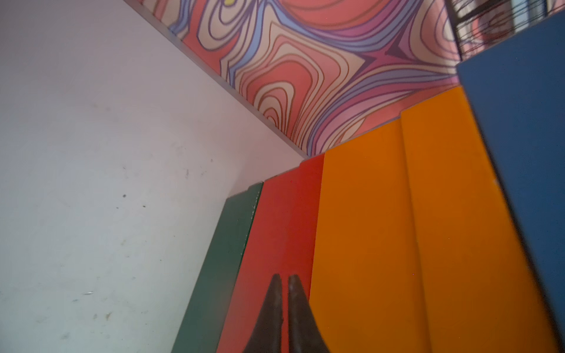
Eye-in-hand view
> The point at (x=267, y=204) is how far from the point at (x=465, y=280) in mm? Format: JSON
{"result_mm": 201}
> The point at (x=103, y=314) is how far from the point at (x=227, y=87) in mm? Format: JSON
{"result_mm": 427}
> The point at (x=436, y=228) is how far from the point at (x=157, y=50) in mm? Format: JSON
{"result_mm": 475}
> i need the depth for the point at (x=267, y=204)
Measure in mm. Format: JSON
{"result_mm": 262}
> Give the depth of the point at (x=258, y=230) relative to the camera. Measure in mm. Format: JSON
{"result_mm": 249}
